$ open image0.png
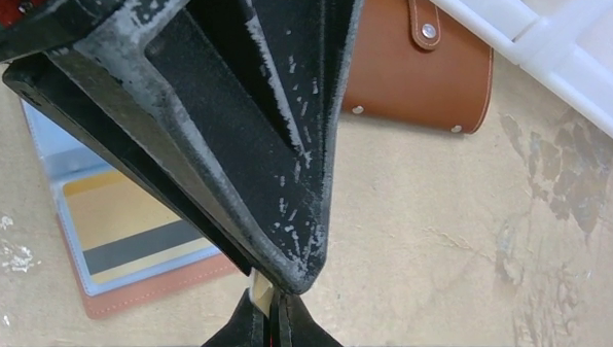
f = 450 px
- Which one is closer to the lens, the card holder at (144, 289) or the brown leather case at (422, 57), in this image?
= card holder
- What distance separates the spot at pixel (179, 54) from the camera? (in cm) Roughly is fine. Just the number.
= 8
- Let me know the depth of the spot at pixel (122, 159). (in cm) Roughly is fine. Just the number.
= 10
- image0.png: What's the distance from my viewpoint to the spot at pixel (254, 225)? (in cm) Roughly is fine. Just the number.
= 10
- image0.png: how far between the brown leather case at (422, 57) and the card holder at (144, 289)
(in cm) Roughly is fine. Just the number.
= 21
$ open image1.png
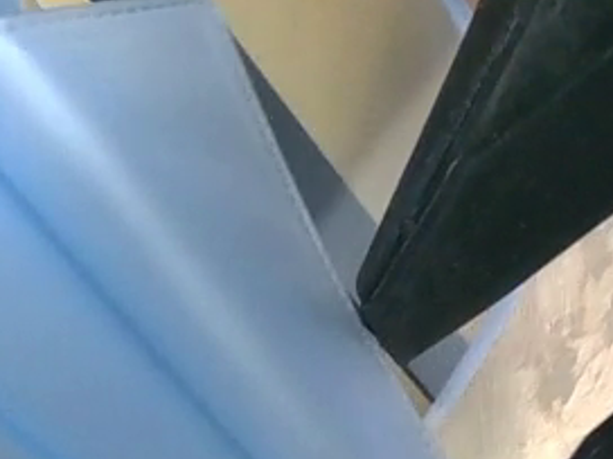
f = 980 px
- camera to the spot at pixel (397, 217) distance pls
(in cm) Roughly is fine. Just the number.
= 12
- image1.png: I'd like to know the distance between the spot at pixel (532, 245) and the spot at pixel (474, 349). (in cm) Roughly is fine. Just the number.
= 6
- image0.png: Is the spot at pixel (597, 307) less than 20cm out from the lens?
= no
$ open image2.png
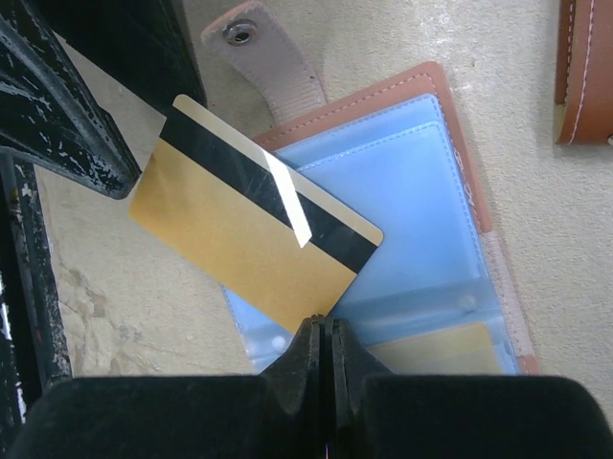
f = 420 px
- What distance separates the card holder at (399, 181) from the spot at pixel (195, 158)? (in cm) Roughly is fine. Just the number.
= 7
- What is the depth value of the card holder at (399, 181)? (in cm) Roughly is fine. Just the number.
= 13
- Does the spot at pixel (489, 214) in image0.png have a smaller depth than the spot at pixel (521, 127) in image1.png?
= no
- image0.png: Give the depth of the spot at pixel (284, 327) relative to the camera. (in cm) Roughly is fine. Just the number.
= 10
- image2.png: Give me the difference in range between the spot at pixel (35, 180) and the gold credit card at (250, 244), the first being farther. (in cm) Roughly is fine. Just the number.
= 7
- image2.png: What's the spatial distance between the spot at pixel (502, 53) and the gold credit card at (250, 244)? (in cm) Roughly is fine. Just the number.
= 11
